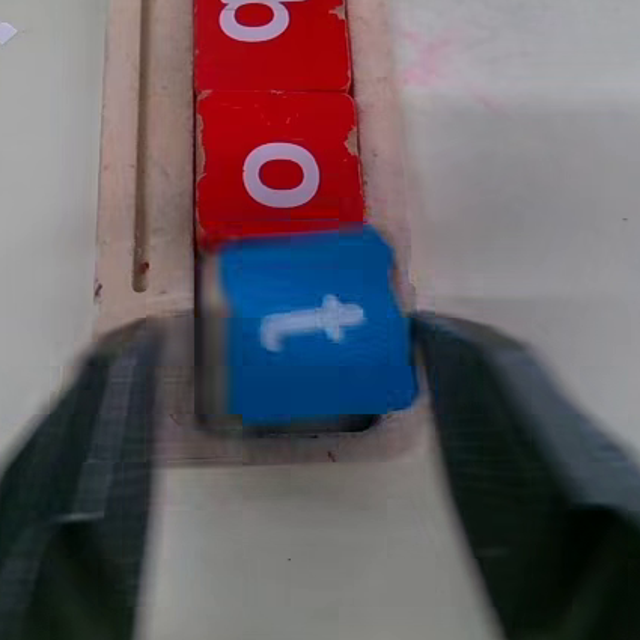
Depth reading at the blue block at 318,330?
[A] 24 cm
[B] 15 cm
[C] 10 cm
C
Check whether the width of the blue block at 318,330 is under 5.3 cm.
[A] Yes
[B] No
A
